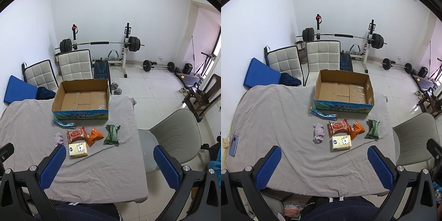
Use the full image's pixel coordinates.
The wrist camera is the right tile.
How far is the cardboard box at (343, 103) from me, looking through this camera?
about 54.7 cm
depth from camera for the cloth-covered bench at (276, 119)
about 58.3 cm
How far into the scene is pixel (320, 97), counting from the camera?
about 66.8 cm
